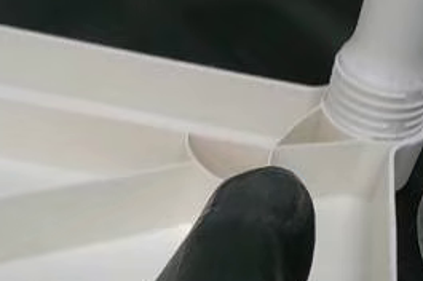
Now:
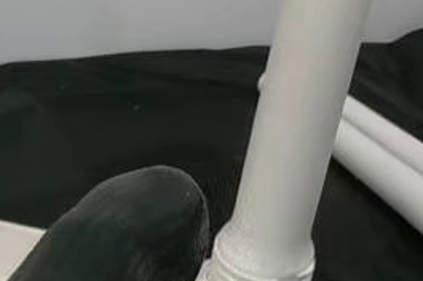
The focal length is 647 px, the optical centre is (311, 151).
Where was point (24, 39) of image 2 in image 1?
out of view
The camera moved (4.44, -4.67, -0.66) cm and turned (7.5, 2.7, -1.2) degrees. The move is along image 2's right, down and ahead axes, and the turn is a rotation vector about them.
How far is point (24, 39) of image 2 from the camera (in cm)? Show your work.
Same point in image 1: out of view, so can't triangulate
Estimated depth: about 50.5 cm
